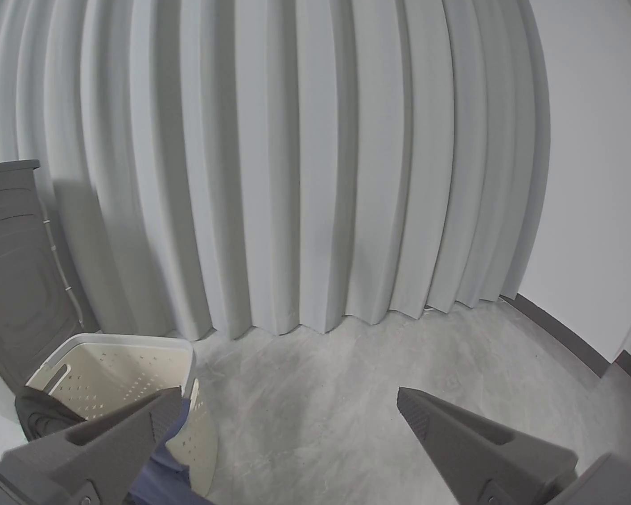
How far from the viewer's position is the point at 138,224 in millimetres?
732

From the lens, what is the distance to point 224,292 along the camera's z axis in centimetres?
81.7

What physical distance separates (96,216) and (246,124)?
689 millimetres

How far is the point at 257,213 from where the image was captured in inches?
31.23

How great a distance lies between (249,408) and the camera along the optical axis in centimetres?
61.4

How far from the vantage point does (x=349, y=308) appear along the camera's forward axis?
1.067 metres

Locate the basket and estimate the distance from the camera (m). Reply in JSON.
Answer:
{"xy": [115, 369], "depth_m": 0.419}

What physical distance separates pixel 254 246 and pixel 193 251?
0.772 ft

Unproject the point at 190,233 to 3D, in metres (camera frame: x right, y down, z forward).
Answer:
(-0.455, -0.077, 0.782)

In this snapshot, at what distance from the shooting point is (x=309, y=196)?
2.704 feet

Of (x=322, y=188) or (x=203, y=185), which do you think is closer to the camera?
(x=203, y=185)

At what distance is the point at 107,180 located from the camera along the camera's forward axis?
60.1 centimetres

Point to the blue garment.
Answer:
[181,503]

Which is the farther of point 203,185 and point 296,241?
point 296,241

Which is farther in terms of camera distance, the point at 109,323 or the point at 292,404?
the point at 109,323

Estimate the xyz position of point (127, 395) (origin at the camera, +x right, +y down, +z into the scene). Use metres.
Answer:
(-0.523, 0.399, 0.452)

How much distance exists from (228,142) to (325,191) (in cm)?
36.3

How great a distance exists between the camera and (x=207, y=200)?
70.6 cm

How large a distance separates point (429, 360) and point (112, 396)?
1.113 meters
